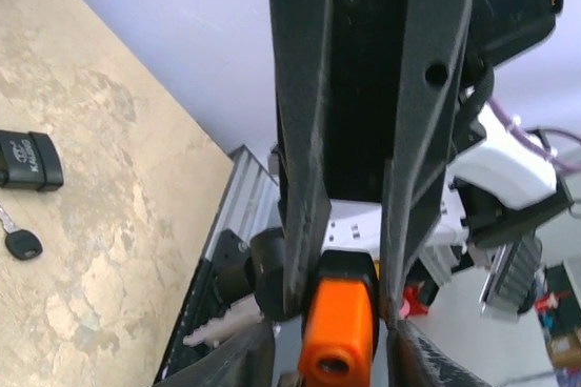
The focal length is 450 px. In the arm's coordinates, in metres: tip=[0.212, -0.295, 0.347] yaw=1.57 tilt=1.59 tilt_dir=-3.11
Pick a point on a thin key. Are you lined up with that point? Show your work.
Thin key: pixel (22, 242)
Spot straight below the gripper: (332, 328)
Gap right in the picture: about -0.026 m
Gap up in the picture: about 0.204 m
Picture right, in the arm's axes = (cos(yaw), sin(yaw)) = (cos(1.57), sin(1.57)) = (0.001, 1.000)
Picture up, in the arm's axes = (-sin(yaw), cos(yaw)) = (-1.000, 0.001)
Move = gap right * picture right + gap up * picture up = -0.026 * (0.001, 1.000) + 0.204 * (-1.000, 0.001) = (-0.204, -0.026) m
Target = tip + move = (0.212, -0.295) + (-0.204, -0.026) = (0.008, -0.321) m
Length of the move = sqrt((-0.204)^2 + (-0.026)^2) = 0.206 m
Lined up (within 0.02 m)? 0.206 >= 0.02, so no
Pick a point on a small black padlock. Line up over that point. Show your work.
Small black padlock: pixel (25, 163)
Spot straight below the gripper: (332, 328)
Gap right in the picture: about -0.066 m
Gap up in the picture: about 0.261 m
Picture right, in the arm's axes = (cos(yaw), sin(yaw)) = (cos(1.57), sin(1.57)) = (0.001, 1.000)
Picture up, in the arm's axes = (-sin(yaw), cos(yaw)) = (-1.000, 0.001)
Move = gap right * picture right + gap up * picture up = -0.066 * (0.001, 1.000) + 0.261 * (-1.000, 0.001) = (-0.261, -0.066) m
Target = tip + move = (0.212, -0.295) + (-0.261, -0.066) = (-0.049, -0.361) m
Length of the move = sqrt((-0.261)^2 + (-0.066)^2) = 0.269 m
Already lined up (within 0.02 m)? 0.269 >= 0.02, so no
